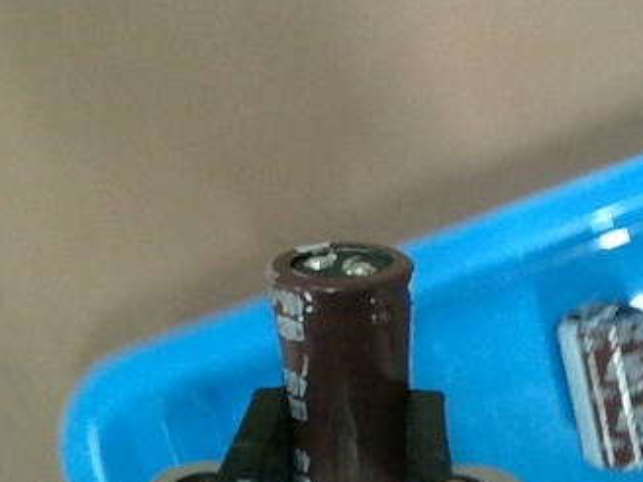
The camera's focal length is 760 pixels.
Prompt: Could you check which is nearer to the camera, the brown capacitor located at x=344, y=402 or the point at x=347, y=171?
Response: brown capacitor located at x=344, y=402

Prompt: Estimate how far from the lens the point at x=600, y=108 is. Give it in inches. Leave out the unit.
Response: 9.7

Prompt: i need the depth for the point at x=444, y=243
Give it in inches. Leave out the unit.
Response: 9.1

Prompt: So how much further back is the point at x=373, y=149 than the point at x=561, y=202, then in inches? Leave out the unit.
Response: 1.7

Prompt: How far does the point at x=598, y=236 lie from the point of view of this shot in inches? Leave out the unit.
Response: 9.2

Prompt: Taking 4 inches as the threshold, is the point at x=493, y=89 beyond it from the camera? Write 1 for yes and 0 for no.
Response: 1

